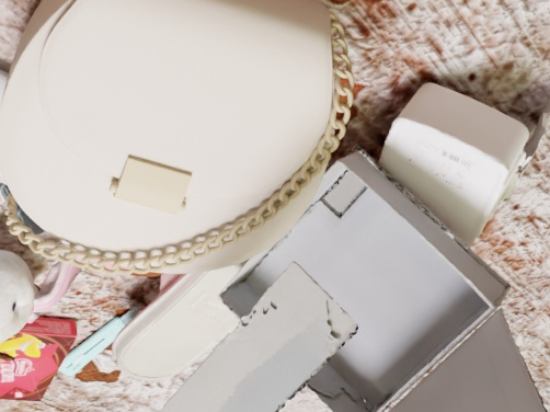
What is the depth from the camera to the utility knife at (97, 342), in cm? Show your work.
Edges: (60, 374), (134, 309)
Physical span parallel to the image plane ≈ 9.9 cm
Span in pixels = √((134 - 60)² + (374 - 309)²) = 98 px
Focal length ≈ 1010 px
Depth = focal length × physical span / span in pixels = 1010 × 9.9 / 98 = 102.0 cm
